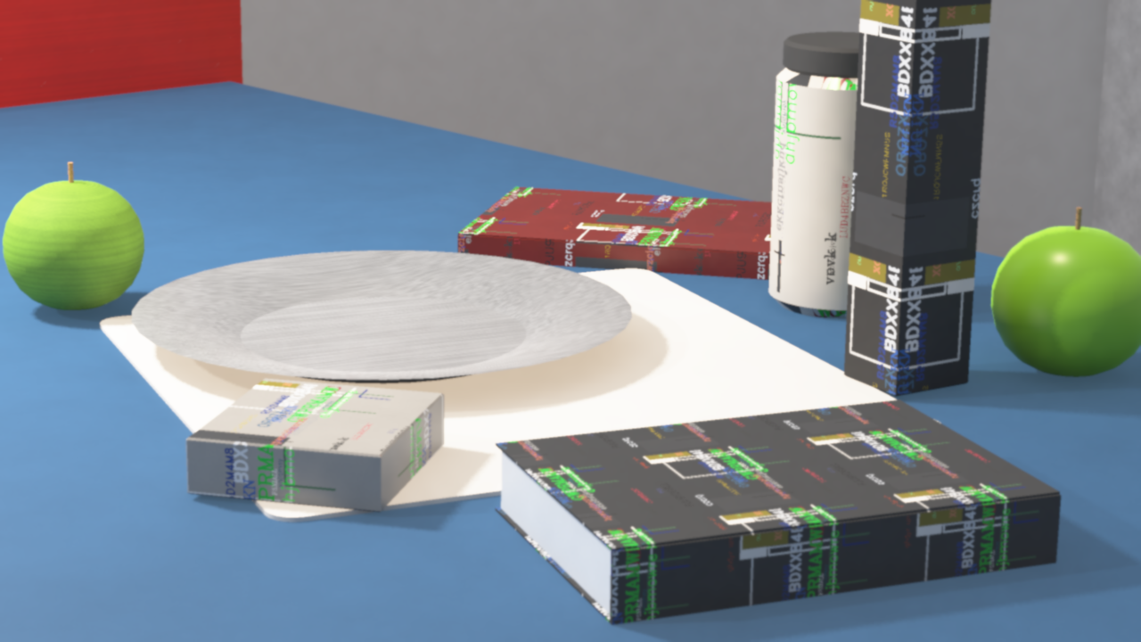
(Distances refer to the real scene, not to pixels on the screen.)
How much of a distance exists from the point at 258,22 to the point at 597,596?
3.371m

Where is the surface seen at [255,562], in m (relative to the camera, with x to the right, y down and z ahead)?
(-0.115, 0.088, 0.827)

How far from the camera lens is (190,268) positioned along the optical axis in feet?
4.103

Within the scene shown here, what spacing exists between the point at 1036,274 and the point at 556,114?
10.834 ft

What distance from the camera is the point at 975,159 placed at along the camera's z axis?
102.0 cm

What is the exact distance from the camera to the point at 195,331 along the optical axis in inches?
42.52

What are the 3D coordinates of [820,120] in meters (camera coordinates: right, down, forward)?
(0.125, -0.100, 1.137)

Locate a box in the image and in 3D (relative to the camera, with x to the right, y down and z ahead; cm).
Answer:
[316, 445], at (-9.8, 4.8, 87.7)

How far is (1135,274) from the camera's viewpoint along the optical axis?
3.417 ft

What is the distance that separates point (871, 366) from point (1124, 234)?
12.588ft

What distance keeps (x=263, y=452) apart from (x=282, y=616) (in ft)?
0.372

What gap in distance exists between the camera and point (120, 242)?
44.59 inches

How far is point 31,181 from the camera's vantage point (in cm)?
147.0

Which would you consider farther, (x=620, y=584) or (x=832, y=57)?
(x=832, y=57)

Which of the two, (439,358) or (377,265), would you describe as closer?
(439,358)

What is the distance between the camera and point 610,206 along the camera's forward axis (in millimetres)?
1350

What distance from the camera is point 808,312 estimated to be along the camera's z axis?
1.168 meters

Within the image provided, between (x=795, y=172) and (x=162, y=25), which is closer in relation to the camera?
(x=795, y=172)
